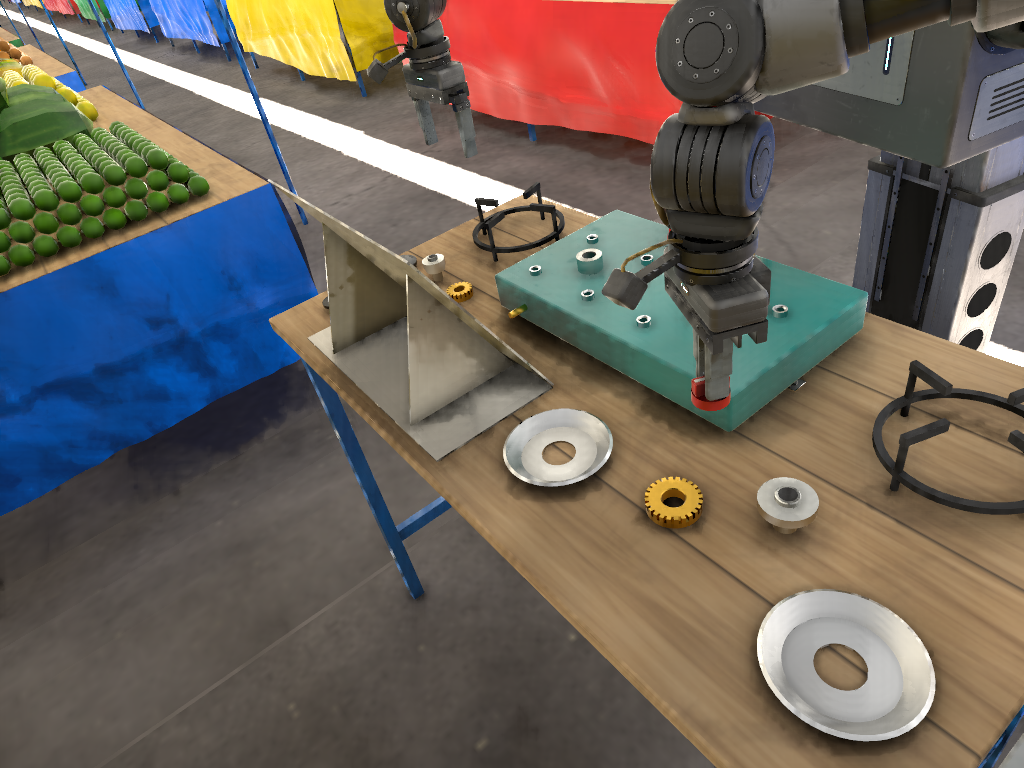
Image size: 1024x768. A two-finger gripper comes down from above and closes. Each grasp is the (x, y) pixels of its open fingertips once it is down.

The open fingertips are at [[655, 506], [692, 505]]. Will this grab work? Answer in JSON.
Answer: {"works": false, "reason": "too_narrow"}

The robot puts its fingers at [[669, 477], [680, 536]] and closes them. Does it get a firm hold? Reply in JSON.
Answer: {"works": true}

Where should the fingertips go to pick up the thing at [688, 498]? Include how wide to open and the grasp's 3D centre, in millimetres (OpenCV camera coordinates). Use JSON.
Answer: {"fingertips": [[636, 505], [712, 505]], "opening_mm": 80, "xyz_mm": [173, 130, 731]}

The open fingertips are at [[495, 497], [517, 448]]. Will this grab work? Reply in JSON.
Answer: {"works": false, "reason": "finger_hits_object"}

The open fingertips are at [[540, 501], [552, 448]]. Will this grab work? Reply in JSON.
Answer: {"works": true}

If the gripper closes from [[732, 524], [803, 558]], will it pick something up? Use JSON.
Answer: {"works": false, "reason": "slips"}

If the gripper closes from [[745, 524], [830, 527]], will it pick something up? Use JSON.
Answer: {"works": true}

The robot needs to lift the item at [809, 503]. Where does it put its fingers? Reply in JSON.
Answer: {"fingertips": [[745, 508], [827, 521]]}

